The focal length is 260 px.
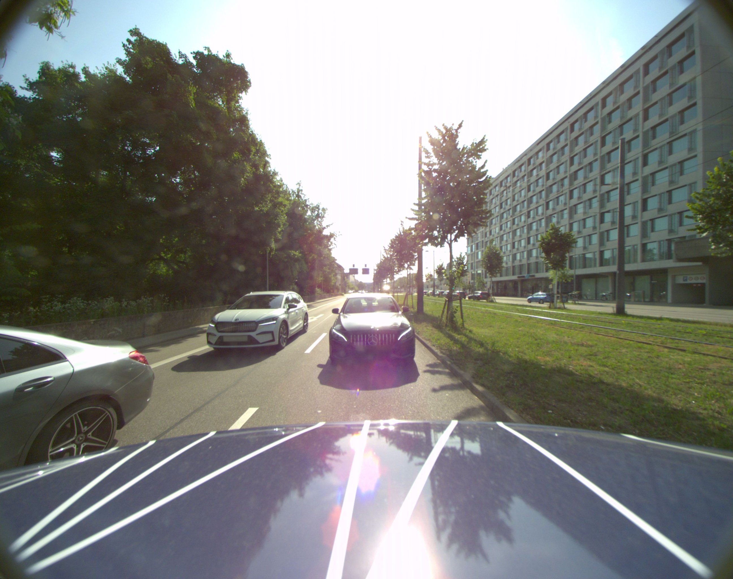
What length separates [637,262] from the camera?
33.0 meters

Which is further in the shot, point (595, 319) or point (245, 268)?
point (245, 268)

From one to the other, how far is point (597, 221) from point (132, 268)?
53.7 meters

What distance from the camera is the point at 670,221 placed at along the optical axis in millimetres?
29732

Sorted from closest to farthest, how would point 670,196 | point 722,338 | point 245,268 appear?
point 722,338 < point 245,268 < point 670,196

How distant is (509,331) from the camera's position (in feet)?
30.6

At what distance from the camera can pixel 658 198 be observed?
101 ft

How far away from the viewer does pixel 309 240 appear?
28.2 m

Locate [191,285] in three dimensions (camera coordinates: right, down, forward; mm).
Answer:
(-9051, -369, 13222)

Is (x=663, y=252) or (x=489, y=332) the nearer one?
(x=489, y=332)

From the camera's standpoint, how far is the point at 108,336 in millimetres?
7425

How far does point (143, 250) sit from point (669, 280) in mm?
50667

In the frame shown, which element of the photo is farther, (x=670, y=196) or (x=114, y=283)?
(x=670, y=196)

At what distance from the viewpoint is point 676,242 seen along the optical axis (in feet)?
86.8

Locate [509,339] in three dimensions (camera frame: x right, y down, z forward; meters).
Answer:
(4.32, 1.45, 7.85)

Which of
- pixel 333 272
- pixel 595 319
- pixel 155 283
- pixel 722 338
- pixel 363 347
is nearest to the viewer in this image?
pixel 363 347

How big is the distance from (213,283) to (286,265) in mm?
8420

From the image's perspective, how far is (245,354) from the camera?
6.10 metres

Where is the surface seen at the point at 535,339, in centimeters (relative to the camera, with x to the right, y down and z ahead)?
(520, 146, 800)

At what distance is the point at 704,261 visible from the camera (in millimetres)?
26547

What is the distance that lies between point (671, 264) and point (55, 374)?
152 ft

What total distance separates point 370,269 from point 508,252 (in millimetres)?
34349

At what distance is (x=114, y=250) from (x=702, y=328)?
73.8ft
